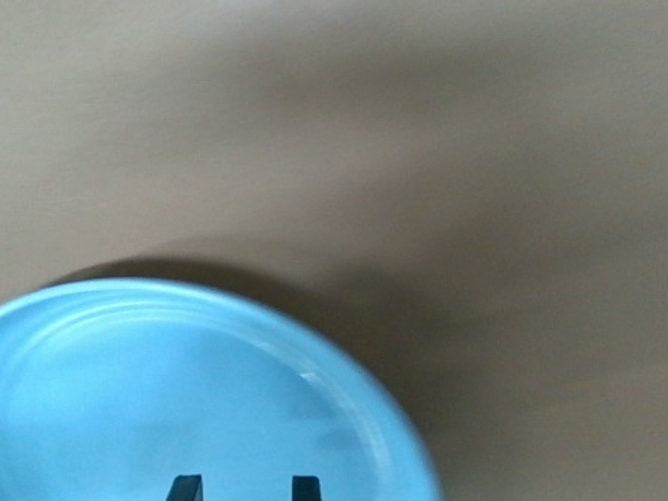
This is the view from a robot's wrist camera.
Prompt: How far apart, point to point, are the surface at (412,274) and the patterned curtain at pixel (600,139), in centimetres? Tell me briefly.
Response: I can't answer that: there isn't a patterned curtain in the photo.

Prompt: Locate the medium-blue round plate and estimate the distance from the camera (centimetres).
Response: (68,419), 21.4 centimeters

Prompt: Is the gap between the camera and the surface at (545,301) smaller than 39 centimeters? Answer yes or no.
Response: Yes

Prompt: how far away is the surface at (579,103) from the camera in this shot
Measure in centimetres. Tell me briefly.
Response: The surface at (579,103) sits about 16.9 centimeters away.

